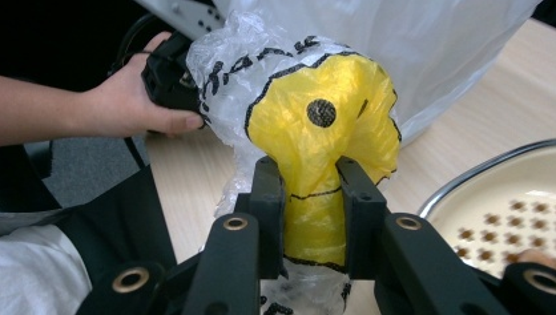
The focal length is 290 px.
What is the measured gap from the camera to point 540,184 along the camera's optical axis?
160 mm

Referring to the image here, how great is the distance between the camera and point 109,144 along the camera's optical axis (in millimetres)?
1238

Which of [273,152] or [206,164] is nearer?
[273,152]

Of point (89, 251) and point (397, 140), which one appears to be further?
point (89, 251)

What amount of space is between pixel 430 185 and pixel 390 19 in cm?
19.3

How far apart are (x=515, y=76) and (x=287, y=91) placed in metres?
0.425

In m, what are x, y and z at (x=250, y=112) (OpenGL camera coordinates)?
(-0.009, 0.015, -0.096)

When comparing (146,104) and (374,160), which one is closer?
(374,160)

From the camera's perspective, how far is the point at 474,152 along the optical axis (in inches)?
12.08

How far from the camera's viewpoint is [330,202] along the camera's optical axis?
8.8 cm

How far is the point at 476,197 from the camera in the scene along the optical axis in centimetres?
15.4

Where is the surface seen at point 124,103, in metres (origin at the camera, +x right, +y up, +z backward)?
(-0.143, 0.051, -0.268)

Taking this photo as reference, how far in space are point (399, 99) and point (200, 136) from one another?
236mm

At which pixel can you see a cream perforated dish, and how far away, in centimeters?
[503,198], 16.0 centimeters

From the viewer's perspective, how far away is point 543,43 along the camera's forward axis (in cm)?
41.0

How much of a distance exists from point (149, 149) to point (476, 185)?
324 mm

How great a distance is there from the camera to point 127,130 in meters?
0.282

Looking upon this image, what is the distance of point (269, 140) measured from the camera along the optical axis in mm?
94
